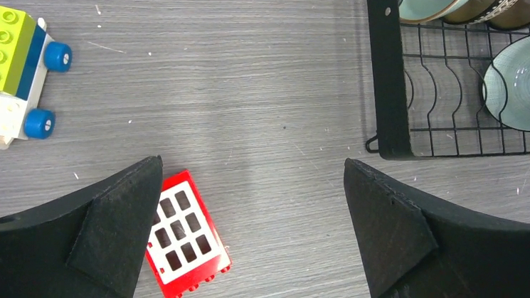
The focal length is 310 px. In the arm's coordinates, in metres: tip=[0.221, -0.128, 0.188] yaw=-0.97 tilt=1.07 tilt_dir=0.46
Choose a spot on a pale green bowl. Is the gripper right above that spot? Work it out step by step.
Pale green bowl: pixel (526, 62)
Where the gripper would land: (211, 176)
Gap right in the image ≈ 0.373 m
Gap up in the image ≈ 0.139 m
Image right, in the arm's axes = (cos(yaw), sin(yaw)) = (cos(-0.97), sin(-0.97)) = (0.565, -0.825)
Image up, in the arm's axes = (-sin(yaw), cos(yaw)) = (0.825, 0.565)
Move = gap right * image right + gap up * image up = 0.373 * (0.565, -0.825) + 0.139 * (0.825, 0.565) = (0.325, -0.229) m
Goal = tip + move = (0.221, -0.128) + (0.325, -0.229) = (0.546, -0.357) m
Length of the move = sqrt(0.325^2 + (-0.229)^2) = 0.398 m
Lined up (within 0.02 m)? 0.398 >= 0.02, so no
